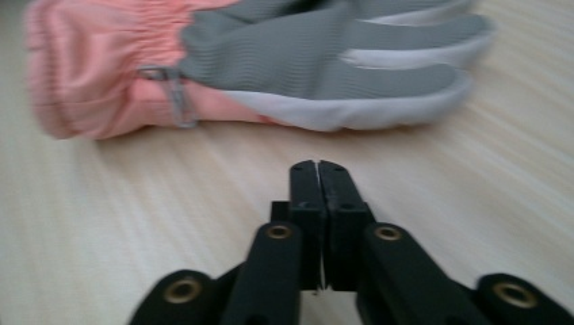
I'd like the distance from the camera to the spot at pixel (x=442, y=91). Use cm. 11.9 centimetres
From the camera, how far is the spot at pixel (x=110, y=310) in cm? 11.5 centimetres
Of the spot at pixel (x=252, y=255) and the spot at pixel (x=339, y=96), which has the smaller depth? The spot at pixel (x=252, y=255)
